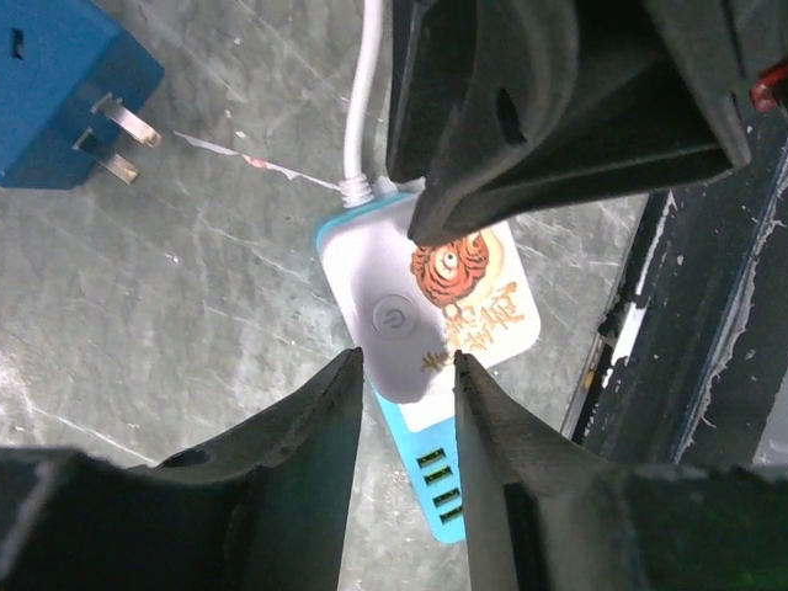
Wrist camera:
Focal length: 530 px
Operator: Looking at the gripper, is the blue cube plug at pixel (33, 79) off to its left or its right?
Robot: Left
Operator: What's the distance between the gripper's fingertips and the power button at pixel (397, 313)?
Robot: 1.5 cm
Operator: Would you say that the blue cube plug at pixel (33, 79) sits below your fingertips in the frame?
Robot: No
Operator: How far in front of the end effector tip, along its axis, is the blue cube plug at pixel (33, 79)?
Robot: 6.1 cm
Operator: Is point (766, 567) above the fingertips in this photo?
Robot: No
